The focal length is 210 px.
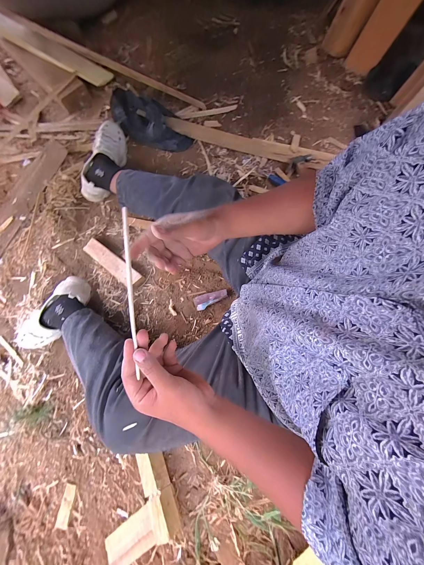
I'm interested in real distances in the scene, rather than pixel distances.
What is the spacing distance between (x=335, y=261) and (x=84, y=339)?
0.587m

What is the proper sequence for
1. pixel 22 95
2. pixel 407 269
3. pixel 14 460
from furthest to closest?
pixel 22 95 > pixel 14 460 > pixel 407 269

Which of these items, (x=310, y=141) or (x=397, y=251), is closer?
(x=397, y=251)

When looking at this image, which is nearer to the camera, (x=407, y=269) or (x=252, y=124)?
(x=407, y=269)

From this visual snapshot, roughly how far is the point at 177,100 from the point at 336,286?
40.15 inches

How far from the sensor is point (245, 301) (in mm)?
427

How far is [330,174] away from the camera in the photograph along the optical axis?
13.37 inches

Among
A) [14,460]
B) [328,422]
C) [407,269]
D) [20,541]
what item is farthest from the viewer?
[14,460]

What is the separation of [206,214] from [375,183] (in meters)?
0.210

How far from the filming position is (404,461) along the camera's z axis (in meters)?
0.145

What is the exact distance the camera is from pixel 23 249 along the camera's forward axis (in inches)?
33.00

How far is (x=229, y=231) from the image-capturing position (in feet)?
1.186

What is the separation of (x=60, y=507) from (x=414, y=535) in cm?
88.4

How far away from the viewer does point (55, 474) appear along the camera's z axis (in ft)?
2.119

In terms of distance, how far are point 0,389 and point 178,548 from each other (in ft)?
3.047

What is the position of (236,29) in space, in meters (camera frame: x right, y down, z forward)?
(0.120, -1.225, 1.031)

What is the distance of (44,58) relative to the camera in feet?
3.115

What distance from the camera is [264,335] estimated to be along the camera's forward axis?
0.323 m

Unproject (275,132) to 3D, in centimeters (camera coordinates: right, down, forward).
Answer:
(24.5, -57.7, 81.9)

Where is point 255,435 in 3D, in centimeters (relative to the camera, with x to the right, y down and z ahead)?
(5.8, 20.5, 28.7)

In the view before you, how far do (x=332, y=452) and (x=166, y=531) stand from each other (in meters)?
0.462

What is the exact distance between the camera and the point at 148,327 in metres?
0.665

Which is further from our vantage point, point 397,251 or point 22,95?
point 22,95
